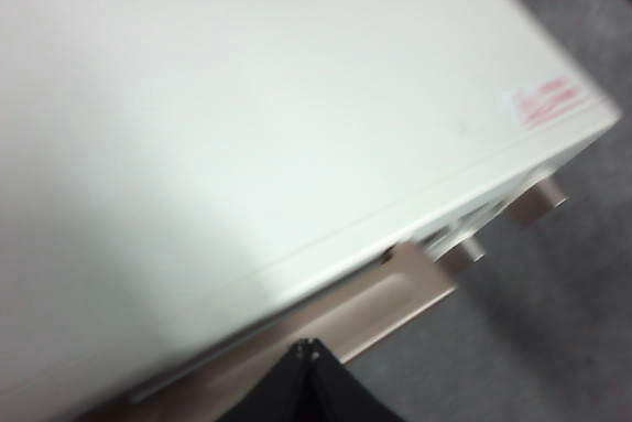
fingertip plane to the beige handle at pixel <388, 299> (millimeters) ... 56
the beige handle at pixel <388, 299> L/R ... right
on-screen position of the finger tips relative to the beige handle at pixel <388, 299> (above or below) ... below
